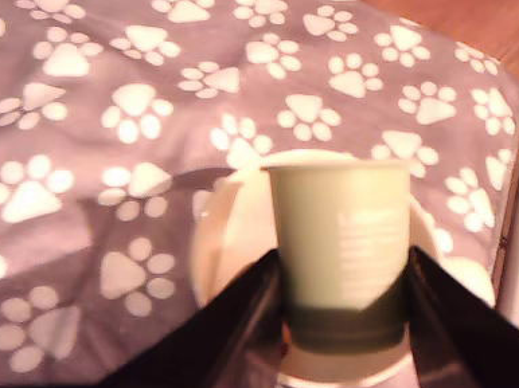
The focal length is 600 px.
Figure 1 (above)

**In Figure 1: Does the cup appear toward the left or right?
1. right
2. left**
1

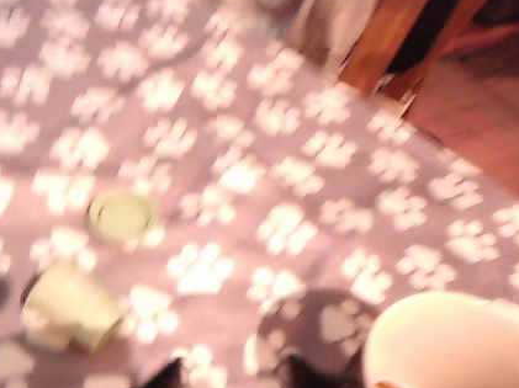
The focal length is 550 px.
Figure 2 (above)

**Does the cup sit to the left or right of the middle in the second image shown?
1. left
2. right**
1

